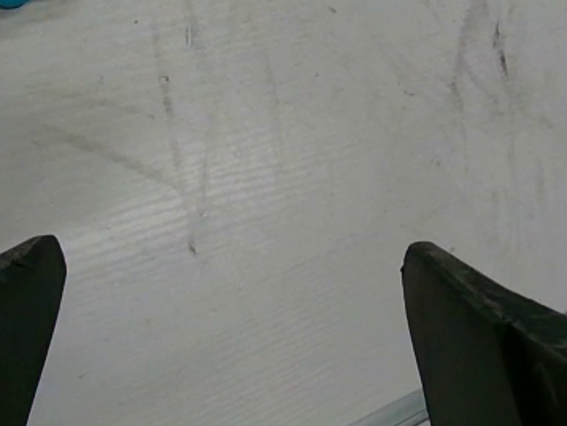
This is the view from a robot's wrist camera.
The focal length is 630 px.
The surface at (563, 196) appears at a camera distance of 0.36 m.
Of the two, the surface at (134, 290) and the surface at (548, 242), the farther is the surface at (548, 242).
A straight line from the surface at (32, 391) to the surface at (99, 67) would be 0.13 m long.
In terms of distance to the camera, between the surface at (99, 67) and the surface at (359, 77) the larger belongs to the surface at (359, 77).
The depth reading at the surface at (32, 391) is 0.13 m.
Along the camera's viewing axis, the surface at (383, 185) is 0.30 m out.
